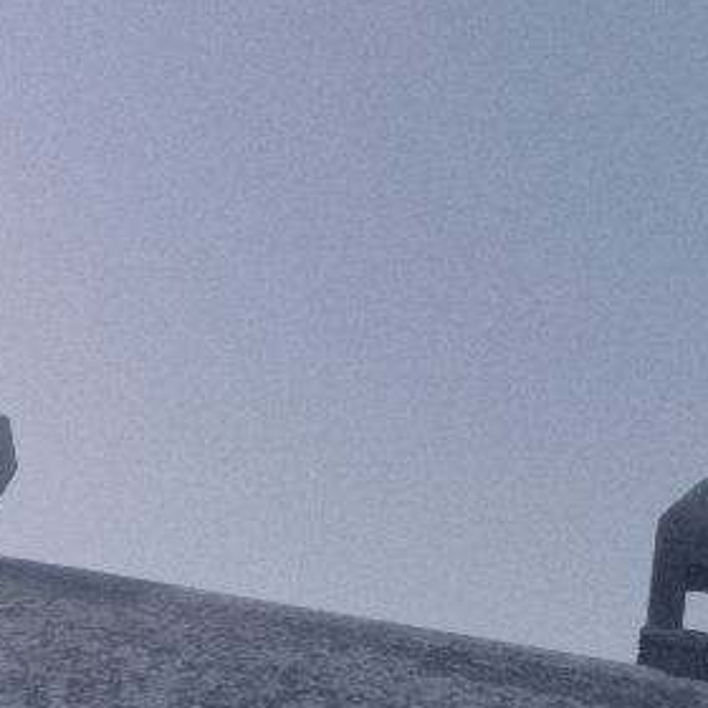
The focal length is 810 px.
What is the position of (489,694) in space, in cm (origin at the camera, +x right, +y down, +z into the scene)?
(229, 585, 1310)

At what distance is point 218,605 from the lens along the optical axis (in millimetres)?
17077

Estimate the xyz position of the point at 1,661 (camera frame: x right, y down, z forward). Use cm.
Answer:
(-627, 567, 1439)

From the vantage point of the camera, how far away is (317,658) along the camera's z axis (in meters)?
14.5

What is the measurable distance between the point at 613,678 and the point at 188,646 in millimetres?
7751

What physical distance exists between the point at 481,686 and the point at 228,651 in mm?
4731

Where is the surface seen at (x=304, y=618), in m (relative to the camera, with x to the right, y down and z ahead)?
(-0.97, 5.59, 16.23)

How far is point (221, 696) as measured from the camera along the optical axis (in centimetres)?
1299

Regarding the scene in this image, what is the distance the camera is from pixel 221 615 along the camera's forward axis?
16.6 metres

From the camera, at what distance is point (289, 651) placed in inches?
584

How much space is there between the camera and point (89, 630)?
15.8 meters

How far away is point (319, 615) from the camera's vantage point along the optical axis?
1623cm

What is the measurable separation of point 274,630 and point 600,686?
20.7ft

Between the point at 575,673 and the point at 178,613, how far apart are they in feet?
26.7

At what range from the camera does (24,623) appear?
52.9ft

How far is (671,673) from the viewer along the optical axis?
522 inches
